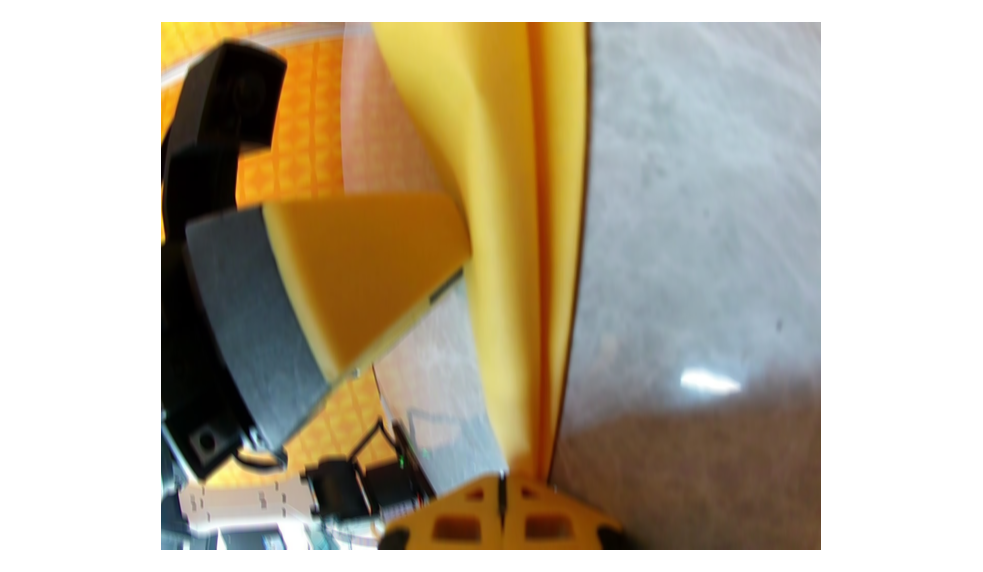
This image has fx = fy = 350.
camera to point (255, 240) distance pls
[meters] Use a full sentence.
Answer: From where the picture was taken, point (255, 240) is about 0.050 m away.
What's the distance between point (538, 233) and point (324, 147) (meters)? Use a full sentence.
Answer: Measured point to point, point (538, 233) and point (324, 147) are 0.640 m apart.
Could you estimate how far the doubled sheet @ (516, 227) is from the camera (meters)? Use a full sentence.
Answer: The doubled sheet @ (516, 227) has a depth from the camera of 0.060 m.
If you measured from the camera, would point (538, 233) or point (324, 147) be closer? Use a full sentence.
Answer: In this photo, of point (538, 233) and point (324, 147), the one closer to the camera is point (538, 233).
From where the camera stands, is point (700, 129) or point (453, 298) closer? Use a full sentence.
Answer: Of point (700, 129) and point (453, 298), the camera is closer to point (700, 129).
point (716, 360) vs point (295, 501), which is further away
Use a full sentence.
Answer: As for point (716, 360) and point (295, 501), the farther away is point (295, 501).
